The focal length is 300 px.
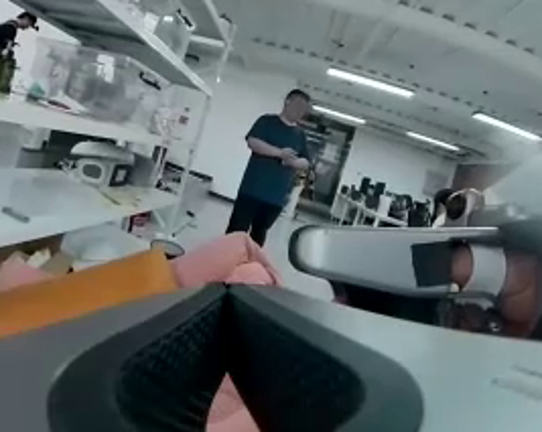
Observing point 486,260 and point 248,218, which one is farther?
point 248,218

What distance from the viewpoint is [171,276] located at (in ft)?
2.47

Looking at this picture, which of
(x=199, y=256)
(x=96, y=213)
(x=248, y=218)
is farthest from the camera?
(x=248, y=218)

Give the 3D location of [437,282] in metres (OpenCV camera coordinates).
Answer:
(0.078, 0.034, 0.142)

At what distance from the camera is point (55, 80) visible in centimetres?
96.2

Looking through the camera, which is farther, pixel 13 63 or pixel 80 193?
pixel 80 193

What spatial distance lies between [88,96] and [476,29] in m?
3.29

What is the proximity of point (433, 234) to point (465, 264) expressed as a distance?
0.02 meters

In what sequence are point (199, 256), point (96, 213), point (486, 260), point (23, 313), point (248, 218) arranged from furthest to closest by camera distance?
point (248, 218)
point (96, 213)
point (199, 256)
point (23, 313)
point (486, 260)

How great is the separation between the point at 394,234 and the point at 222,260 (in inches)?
27.52

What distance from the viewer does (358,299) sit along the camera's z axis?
166 millimetres

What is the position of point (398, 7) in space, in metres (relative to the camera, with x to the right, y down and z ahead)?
(1.241, -1.813, 2.303)

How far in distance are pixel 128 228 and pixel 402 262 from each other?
8.232 feet

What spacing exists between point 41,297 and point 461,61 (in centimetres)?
418.8

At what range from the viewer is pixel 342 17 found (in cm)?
287.7

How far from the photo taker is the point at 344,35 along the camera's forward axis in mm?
3308

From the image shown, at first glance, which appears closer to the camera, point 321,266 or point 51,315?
point 321,266

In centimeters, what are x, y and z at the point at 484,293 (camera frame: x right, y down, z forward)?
(10.5, 4.2, 14.3)

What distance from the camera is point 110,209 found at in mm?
1296

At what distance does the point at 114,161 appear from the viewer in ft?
5.16

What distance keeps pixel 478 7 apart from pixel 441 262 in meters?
3.09

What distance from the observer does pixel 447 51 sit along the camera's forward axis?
9.689 feet

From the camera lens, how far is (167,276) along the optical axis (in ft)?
2.42
